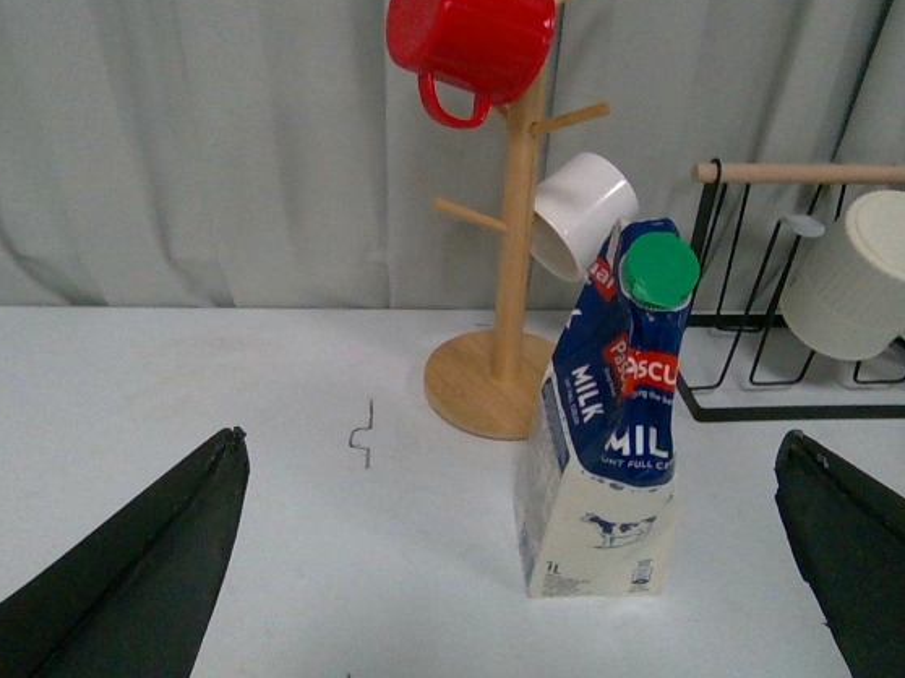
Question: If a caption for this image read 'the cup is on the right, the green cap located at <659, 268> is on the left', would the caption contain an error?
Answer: yes

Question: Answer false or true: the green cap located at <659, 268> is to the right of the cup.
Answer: true

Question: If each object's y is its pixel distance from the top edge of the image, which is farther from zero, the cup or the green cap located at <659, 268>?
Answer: the green cap

